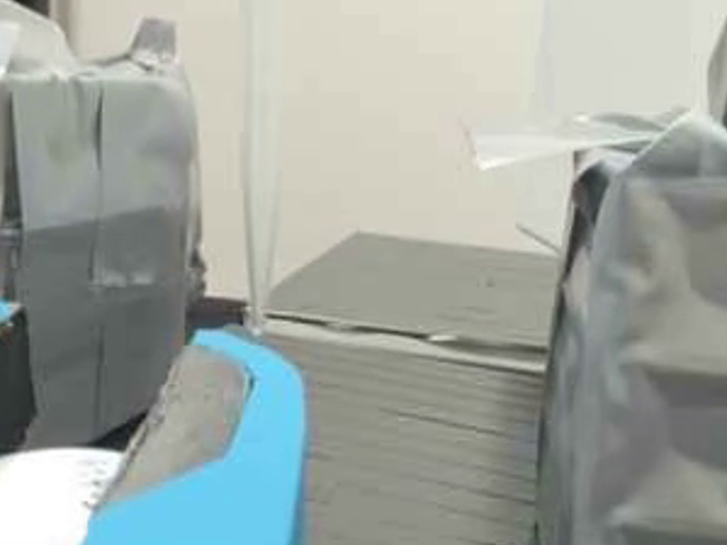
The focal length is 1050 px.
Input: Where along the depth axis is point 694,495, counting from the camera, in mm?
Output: 228mm
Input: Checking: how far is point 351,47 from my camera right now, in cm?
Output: 117.6cm
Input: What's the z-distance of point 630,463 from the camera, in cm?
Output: 22.8cm
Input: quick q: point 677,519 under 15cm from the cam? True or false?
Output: false
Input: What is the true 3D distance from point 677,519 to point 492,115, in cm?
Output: 91.8cm
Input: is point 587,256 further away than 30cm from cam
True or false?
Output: false
